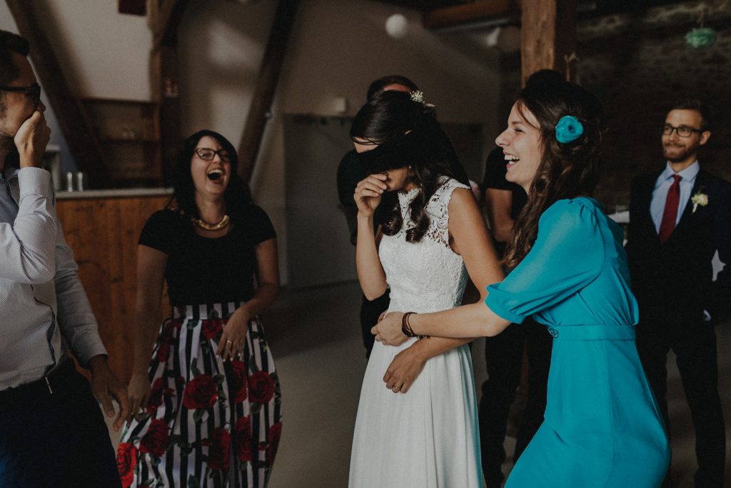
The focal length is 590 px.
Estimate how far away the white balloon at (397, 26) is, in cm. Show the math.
Endpoints: (396, 13), (396, 38)
Actual size: about 29.5 cm
Apparent size = 38 - 13 = 25 px
Distance from the camera = focal length * actual size / apparent size = 590 * 29.5 / 25 = 696.2 cm
